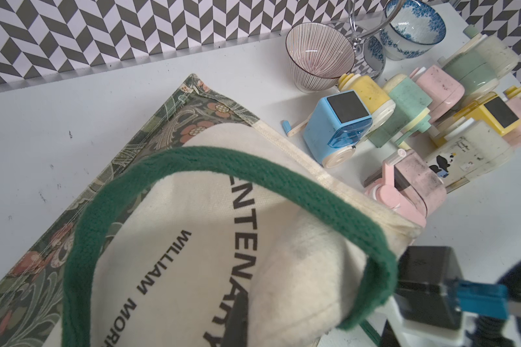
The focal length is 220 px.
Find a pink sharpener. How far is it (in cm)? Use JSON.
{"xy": [443, 88], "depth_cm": 32.9}
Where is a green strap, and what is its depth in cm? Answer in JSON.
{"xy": [382, 265], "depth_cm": 7.7}
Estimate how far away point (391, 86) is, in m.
0.32
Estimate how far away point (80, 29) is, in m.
0.35
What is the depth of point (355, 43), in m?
0.42
